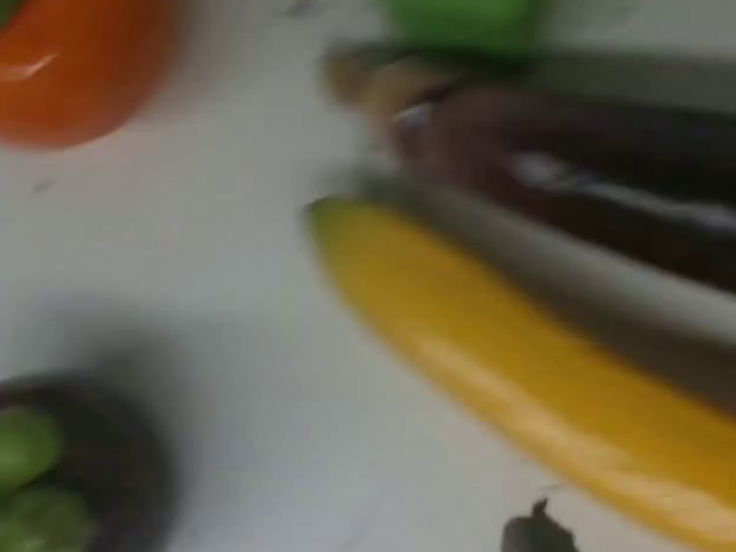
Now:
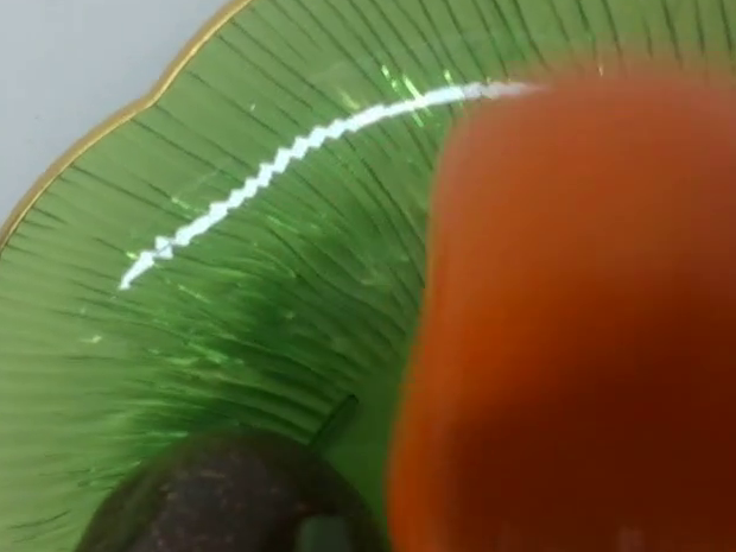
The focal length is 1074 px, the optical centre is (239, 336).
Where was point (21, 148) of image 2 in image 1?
out of view
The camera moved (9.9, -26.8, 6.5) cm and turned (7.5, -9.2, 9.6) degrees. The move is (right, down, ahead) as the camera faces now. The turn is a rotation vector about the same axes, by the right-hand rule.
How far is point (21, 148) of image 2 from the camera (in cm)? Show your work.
Match in image 1: out of view, so can't triangulate
Depth by eye ≈ 30.9 cm
